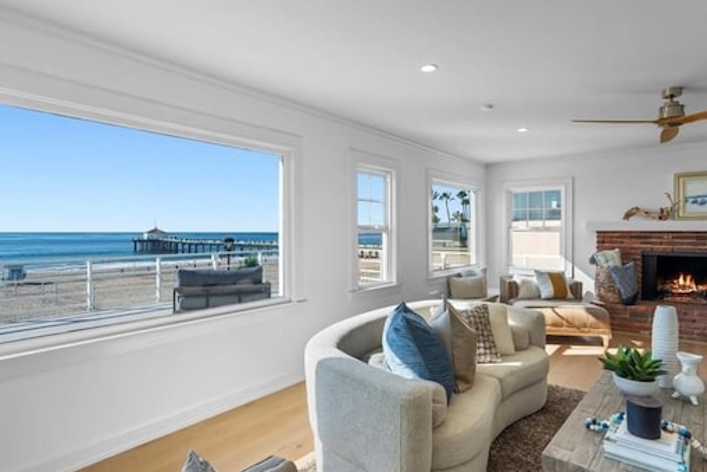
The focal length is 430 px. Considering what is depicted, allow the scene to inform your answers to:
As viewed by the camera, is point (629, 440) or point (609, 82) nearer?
point (629, 440)

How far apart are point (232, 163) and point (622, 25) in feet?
9.33

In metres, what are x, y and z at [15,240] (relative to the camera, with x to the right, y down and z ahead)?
(-1.90, 0.03, 2.48)

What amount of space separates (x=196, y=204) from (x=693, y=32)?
343cm

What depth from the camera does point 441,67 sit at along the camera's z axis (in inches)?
116

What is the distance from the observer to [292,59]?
2805 mm

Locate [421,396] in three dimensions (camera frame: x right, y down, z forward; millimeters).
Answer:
(280, 657, 1763)

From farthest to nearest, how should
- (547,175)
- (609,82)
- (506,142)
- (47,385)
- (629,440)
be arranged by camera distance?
(547,175) > (506,142) > (609,82) > (47,385) > (629,440)

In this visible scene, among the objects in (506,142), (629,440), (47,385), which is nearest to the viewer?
(629,440)

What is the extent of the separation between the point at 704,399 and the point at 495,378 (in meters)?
1.08

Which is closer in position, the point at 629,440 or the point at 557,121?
the point at 629,440

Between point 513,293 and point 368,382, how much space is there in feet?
14.3

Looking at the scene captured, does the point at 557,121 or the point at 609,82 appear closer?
the point at 609,82

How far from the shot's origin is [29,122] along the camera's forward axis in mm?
2522

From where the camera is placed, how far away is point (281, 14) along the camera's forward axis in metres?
2.23

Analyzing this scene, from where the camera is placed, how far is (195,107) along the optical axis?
3071 millimetres

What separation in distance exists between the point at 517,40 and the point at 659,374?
1.94m

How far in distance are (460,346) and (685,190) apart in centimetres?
488

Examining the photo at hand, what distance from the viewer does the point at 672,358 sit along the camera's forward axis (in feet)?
7.82

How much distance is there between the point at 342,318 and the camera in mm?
4262

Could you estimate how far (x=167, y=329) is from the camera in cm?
293

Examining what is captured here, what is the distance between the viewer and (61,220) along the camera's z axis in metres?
2.69

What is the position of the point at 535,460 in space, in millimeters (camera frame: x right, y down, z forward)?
(1028, 1266, 2417)
